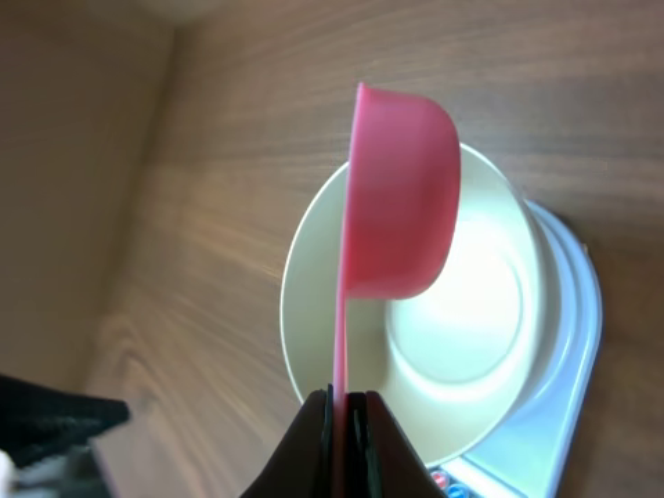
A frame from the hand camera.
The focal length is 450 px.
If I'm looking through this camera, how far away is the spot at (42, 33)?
0.761 m
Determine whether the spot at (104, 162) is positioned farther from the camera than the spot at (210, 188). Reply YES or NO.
YES
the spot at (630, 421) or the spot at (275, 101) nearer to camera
The spot at (630, 421)
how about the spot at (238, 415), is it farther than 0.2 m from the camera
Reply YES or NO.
YES
